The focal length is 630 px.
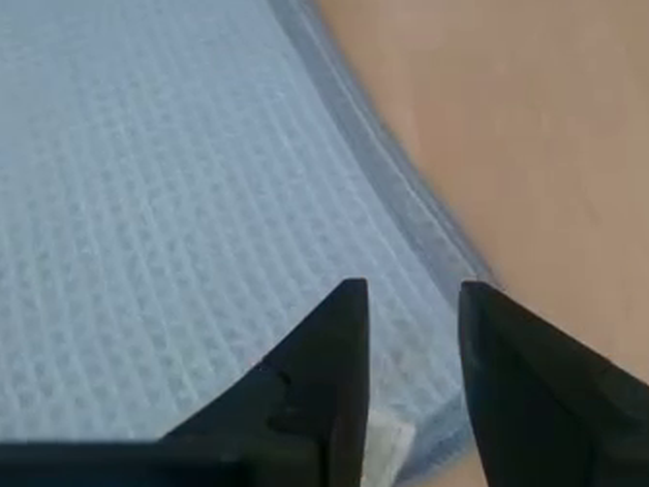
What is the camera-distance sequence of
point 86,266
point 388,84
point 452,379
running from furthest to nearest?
point 388,84 → point 86,266 → point 452,379

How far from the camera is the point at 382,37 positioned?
0.262 meters

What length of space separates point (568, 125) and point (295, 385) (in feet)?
0.651

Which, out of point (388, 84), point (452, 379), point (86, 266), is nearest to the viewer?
point (452, 379)

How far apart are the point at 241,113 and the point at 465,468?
151 millimetres

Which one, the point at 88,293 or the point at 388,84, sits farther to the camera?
the point at 388,84

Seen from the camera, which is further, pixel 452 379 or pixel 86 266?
pixel 86 266

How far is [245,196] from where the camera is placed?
0.746 ft

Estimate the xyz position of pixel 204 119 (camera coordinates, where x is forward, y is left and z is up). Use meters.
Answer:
(0.246, 0.046, 0.048)

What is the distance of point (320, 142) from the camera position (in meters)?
0.236

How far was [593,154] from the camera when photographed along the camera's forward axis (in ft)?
0.740

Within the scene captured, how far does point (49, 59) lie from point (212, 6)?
7.2 centimetres

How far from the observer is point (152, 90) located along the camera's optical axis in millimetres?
256

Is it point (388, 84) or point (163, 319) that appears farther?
point (388, 84)

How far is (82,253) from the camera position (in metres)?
0.221

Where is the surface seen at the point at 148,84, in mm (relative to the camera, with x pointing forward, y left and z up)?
(257, 71, 64)

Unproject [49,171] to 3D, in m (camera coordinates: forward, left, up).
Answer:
(0.239, 0.101, 0.027)

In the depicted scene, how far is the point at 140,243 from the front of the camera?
8.71 inches

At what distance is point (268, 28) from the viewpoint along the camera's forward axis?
268 millimetres

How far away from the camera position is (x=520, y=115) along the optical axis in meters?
0.236

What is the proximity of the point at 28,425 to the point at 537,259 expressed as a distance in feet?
0.544

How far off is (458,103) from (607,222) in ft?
0.236

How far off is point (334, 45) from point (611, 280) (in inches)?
5.65
